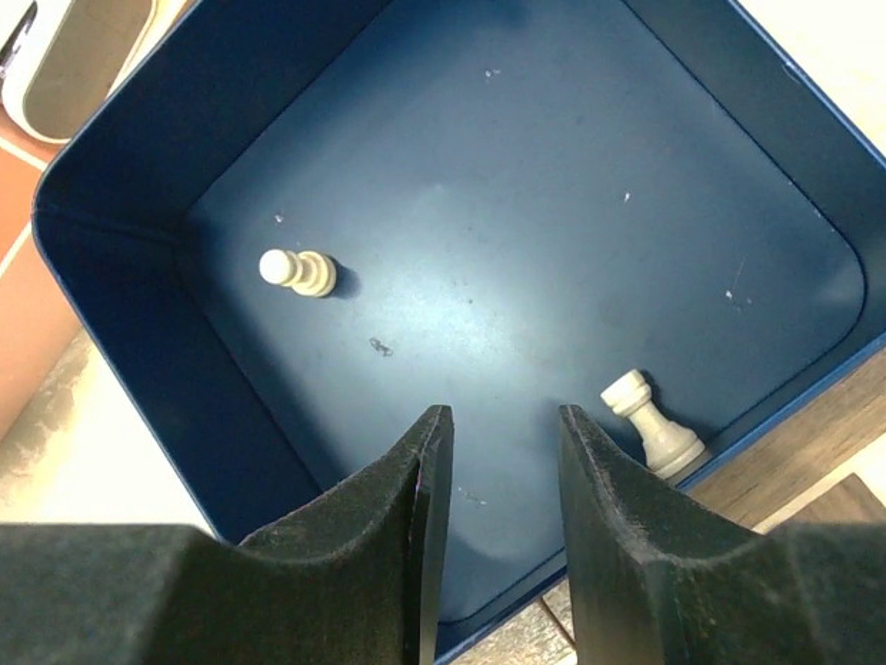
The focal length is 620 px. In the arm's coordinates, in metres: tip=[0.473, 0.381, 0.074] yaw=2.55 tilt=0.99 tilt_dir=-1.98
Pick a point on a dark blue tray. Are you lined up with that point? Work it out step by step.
Dark blue tray: at (598, 200)
Going straight down, the gripper lands at: (550, 411)
Error right in the image ~ 0.016 m
Error up in the image ~ 0.067 m
Image right, in the arm's axes = (cos(yaw), sin(yaw)) = (cos(2.55), sin(2.55)) = (-0.830, 0.558)
Image up, in the arm's axes = (-sin(yaw), cos(yaw)) = (-0.558, -0.830)
Move = error right * image right + error up * image up = 0.016 * (-0.830, 0.558) + 0.067 * (-0.558, -0.830) = (-0.051, -0.047) m
New position = tip + move = (0.473, 0.381) + (-0.051, -0.047) = (0.422, 0.334) m
Length of the move = sqrt((-0.051)**2 + (-0.047)**2) = 0.069 m
Lined up (within 0.02 m)? 0.069 >= 0.02, so no
